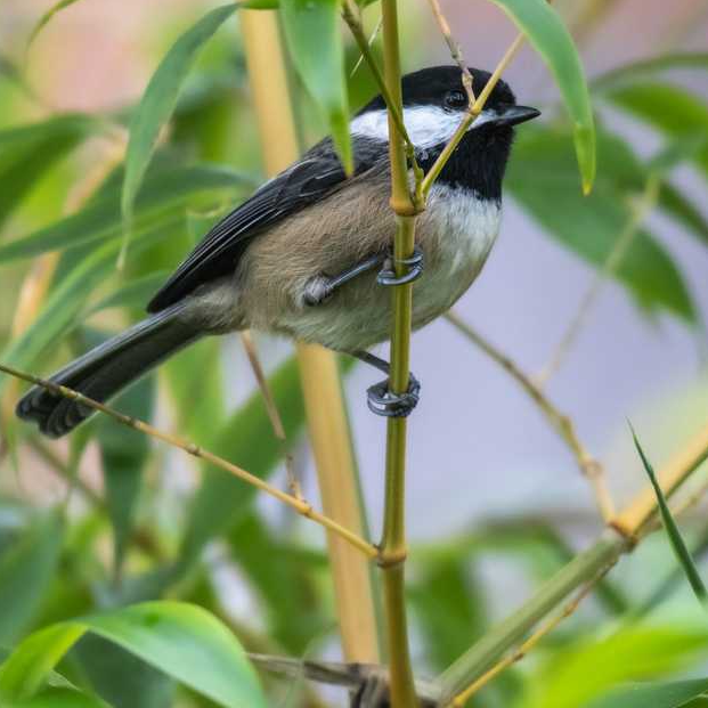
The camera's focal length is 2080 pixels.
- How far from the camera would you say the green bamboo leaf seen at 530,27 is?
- 37.0cm.
